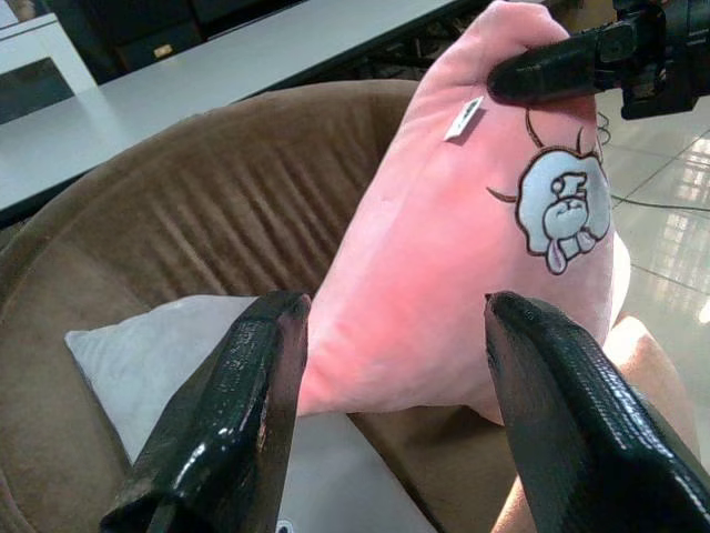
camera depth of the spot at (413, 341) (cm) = 28.5
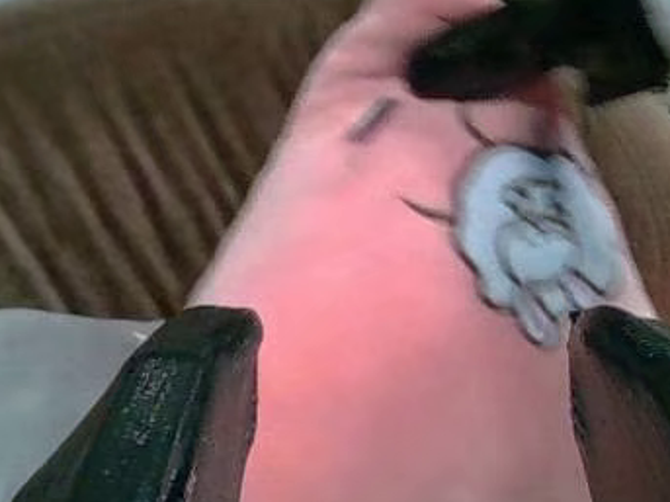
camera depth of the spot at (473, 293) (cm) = 34.1
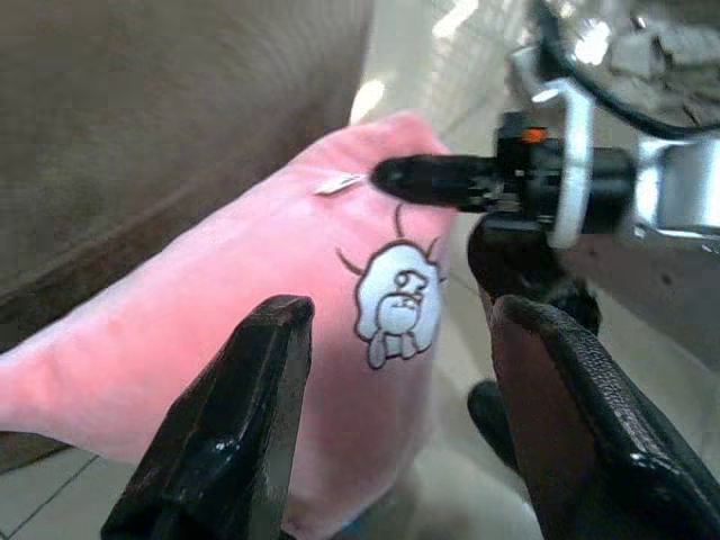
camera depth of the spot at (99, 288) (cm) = 24.7
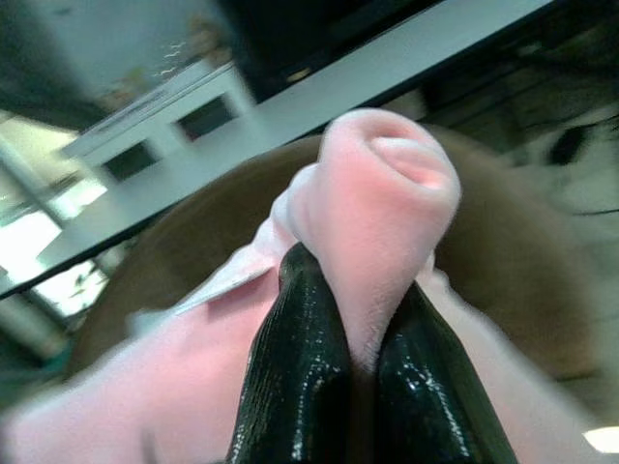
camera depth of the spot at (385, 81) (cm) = 84.7
